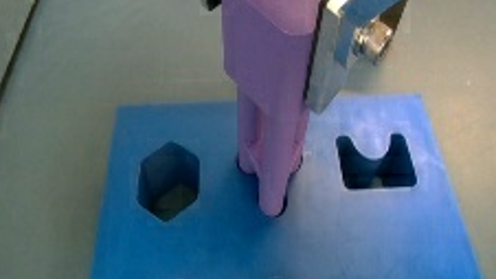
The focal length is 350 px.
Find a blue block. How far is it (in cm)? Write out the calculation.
Pixel: (369, 236)
Endpoints: (99, 240), (468, 240)
Size in pixels = 468 - 99 = 369 px
Real size ≈ 22.4 cm
Depth = focal length × real size / size in pixels = 350 × 22.4 / 369 = 21.2 cm
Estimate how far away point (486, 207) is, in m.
0.271
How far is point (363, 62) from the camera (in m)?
0.336
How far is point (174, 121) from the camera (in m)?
0.243
